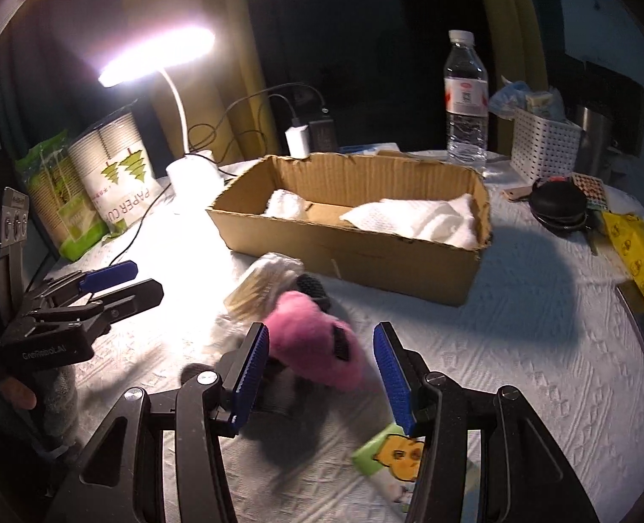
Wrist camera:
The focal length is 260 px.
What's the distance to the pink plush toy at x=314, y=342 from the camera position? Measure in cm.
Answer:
13
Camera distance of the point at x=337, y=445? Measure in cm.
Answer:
13
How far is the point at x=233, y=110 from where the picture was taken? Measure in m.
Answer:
0.54
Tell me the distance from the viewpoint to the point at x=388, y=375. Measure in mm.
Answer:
94
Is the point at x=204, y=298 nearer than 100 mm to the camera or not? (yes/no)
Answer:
No.
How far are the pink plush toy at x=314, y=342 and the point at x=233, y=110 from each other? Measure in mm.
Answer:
616
